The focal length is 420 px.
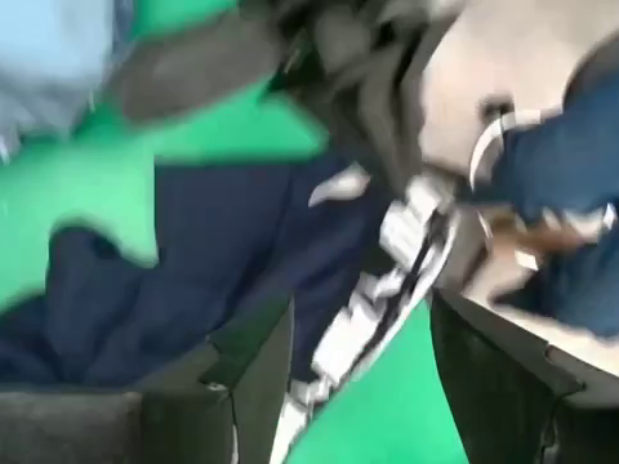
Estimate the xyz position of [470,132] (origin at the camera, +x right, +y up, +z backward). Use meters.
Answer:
(0.544, 0.338, -1.409)

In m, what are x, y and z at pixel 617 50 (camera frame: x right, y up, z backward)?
(0.559, 0.329, -0.749)

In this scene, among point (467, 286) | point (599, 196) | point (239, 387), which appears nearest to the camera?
point (239, 387)

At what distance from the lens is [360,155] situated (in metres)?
0.18

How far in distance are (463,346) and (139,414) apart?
0.07 meters

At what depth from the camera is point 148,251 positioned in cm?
35.8

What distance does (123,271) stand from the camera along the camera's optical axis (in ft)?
1.15

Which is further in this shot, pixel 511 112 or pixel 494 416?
pixel 511 112

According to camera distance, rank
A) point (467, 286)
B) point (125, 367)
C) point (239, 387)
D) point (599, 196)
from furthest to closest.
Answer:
point (467, 286)
point (599, 196)
point (125, 367)
point (239, 387)

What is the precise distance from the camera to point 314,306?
14.64 inches

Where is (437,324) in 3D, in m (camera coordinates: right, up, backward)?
(0.030, -0.021, -0.097)

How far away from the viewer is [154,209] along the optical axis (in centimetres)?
36.7

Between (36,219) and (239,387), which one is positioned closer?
(239,387)

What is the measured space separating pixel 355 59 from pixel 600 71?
0.81 metres

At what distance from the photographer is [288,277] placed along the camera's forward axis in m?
0.37

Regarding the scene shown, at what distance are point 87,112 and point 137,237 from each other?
4.79 inches

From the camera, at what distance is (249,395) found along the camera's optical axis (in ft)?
0.21

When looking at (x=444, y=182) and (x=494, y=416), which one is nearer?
(x=494, y=416)

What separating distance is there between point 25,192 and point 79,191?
0.04 meters

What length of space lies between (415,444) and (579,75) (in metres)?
0.74

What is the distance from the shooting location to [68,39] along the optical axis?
1.012 ft

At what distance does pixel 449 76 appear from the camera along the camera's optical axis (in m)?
1.44

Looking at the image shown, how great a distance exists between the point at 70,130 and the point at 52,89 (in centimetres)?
5.3
